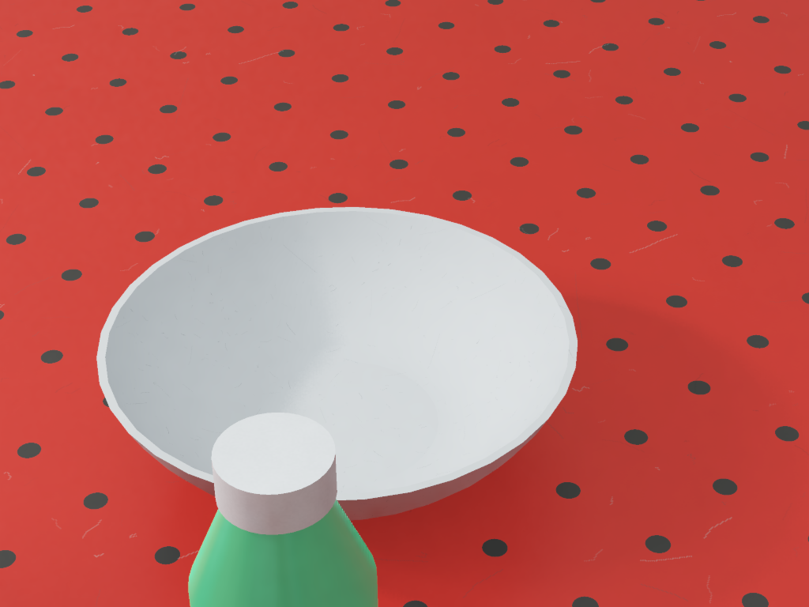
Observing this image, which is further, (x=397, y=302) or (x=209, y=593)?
(x=397, y=302)

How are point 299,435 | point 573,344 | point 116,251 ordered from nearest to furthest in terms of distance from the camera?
1. point 299,435
2. point 573,344
3. point 116,251

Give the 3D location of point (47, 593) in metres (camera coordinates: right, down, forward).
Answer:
(-0.120, 0.097, 0.559)

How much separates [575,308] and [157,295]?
173 millimetres

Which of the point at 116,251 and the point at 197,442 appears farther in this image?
the point at 116,251

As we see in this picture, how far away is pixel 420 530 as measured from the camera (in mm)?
582

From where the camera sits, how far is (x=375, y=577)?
42.7 centimetres

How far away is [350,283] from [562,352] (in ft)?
0.356

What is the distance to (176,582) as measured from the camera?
1.845ft

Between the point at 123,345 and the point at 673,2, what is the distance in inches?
17.02

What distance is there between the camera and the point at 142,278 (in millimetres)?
630

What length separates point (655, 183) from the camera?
30.03 inches

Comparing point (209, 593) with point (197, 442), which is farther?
point (197, 442)

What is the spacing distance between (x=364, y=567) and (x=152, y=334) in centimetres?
22.9

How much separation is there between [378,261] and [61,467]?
150 millimetres

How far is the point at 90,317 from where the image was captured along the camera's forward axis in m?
0.684

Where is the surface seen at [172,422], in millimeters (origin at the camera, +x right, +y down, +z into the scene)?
(-84, 43, 606)

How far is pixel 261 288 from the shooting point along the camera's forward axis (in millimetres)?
661

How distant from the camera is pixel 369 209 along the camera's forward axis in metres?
0.667

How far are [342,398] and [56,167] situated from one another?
22.5cm

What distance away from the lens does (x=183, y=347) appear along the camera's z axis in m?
0.636

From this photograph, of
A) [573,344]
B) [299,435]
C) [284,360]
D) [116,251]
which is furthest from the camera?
[116,251]

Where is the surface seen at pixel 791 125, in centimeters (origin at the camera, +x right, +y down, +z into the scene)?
(18.7, -8.6, 80.4)
